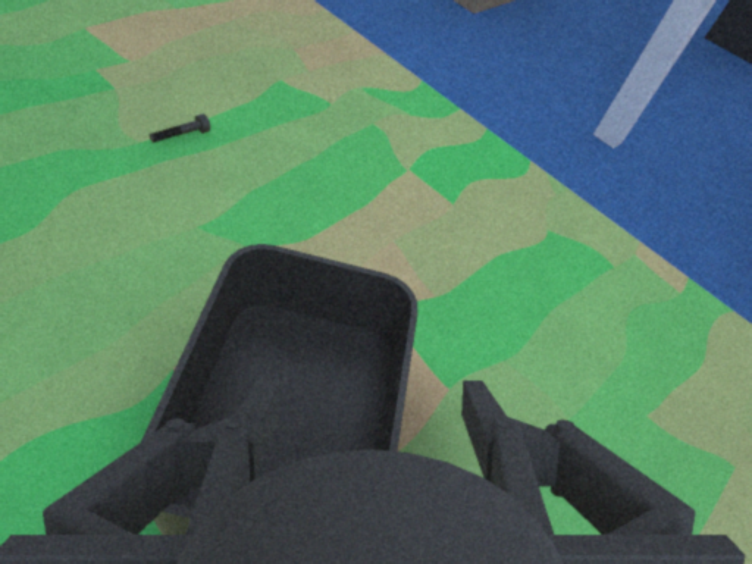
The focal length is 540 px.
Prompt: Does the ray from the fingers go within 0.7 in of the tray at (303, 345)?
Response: no

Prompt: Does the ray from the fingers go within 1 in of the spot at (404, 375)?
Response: yes

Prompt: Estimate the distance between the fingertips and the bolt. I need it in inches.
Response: 9.2 in

